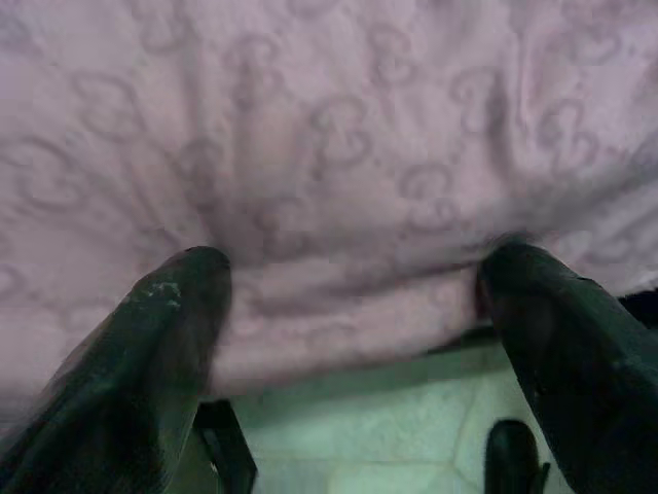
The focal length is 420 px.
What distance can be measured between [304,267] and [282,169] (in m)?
0.023

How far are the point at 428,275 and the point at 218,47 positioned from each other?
6.8cm

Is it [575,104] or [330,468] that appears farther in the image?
[330,468]

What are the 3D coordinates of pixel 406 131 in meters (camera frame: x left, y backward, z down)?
(-0.016, -0.089, -0.025)

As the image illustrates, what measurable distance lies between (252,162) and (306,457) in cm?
49.1

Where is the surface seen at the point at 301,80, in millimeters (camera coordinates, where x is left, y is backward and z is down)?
(6, -89, -35)

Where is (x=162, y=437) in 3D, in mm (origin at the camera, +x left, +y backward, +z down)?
(27, -67, 30)

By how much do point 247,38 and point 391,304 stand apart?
0.067 meters

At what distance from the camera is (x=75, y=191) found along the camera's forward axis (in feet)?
0.317

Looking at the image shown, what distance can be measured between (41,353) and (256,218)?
0.179 feet

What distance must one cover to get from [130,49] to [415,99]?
6.1cm

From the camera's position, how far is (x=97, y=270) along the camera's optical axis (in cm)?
9.7

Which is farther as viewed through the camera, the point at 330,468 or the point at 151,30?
the point at 330,468

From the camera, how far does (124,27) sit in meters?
0.087

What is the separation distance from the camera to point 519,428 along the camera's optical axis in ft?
1.733

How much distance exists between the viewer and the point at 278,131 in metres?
0.089

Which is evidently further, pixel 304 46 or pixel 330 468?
pixel 330 468

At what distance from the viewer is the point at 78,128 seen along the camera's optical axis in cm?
9.2

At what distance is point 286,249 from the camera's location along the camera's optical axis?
9.7 cm

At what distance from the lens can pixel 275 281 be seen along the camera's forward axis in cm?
9.9

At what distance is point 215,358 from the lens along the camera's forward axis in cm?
9.2
